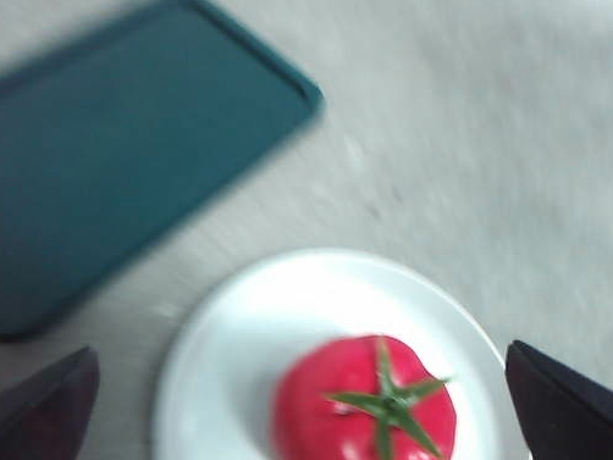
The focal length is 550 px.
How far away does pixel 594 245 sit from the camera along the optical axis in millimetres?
387

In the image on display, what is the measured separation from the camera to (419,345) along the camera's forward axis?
1.051 feet

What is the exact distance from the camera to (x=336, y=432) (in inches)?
9.08

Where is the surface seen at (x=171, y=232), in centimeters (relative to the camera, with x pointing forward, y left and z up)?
(33.2, 8.1, -0.1)

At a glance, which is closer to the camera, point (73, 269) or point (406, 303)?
point (73, 269)

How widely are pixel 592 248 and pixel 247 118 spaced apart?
0.26m

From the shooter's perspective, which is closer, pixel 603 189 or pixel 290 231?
pixel 290 231

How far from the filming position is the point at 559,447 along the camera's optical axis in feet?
0.33

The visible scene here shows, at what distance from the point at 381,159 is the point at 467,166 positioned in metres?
0.07

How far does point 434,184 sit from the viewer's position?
390 millimetres

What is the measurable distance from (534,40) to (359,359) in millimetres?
384

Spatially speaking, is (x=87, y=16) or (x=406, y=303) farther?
(x=87, y=16)

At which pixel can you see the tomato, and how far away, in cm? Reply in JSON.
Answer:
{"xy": [368, 425], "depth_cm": 23.4}

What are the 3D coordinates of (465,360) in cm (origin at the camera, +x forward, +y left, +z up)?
(31.7, -9.1, -7.4)

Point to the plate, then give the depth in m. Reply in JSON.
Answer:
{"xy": [211, 397], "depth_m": 0.282}

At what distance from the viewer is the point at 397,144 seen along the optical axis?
15.88 inches

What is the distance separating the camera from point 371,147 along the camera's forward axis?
0.40 m

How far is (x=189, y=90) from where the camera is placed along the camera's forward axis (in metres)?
0.39

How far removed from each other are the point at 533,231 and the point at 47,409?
0.35 meters
